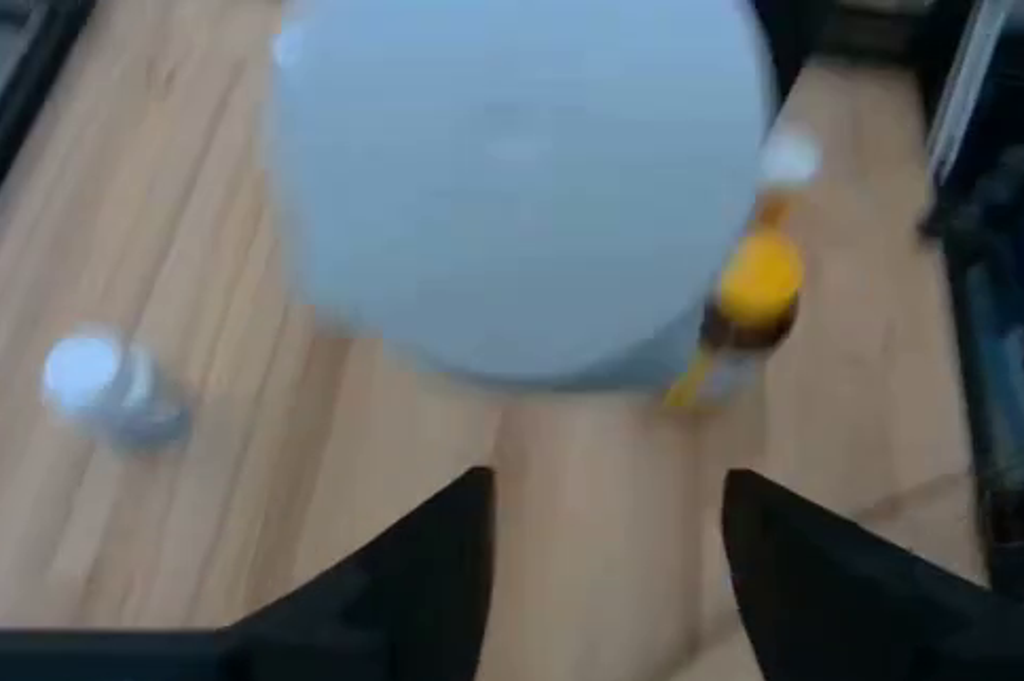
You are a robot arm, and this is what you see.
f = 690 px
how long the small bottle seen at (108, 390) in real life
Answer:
Approx. 3.6 in
